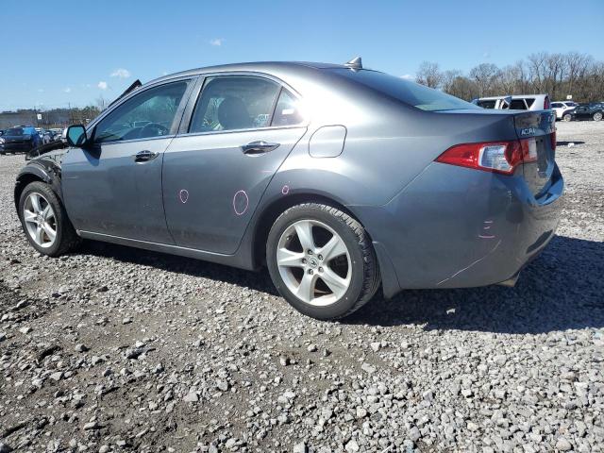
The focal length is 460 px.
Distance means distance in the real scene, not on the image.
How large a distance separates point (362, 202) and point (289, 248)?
68 cm

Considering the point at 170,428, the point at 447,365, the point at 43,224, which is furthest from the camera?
the point at 43,224

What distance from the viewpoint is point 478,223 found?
8.00ft

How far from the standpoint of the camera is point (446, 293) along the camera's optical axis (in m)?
3.35

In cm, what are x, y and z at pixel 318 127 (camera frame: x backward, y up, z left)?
(-286, 61, -10)

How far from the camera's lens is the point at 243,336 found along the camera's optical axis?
288cm

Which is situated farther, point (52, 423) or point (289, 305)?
point (289, 305)

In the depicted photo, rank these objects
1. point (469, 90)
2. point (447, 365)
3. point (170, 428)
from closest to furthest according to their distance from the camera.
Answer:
point (170, 428)
point (447, 365)
point (469, 90)

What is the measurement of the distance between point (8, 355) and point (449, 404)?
2.50 metres

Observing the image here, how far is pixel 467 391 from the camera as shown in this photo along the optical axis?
223cm

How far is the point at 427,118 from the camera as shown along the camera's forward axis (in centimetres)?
261

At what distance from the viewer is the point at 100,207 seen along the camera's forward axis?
13.1 ft

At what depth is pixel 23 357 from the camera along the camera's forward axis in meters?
2.72

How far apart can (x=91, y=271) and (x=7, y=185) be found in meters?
9.65

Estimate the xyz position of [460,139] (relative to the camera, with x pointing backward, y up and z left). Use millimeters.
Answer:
(-2469, 464, -840)

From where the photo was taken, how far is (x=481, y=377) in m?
2.34

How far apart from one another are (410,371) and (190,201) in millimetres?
1925

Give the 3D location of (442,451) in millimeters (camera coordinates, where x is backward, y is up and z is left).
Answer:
(-1860, -902, -561)

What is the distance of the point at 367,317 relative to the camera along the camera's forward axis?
3.05 m

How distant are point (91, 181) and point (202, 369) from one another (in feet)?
7.44

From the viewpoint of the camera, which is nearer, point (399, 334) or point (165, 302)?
point (399, 334)

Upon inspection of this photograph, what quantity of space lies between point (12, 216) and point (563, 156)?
12395 millimetres

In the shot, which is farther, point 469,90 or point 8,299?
point 469,90
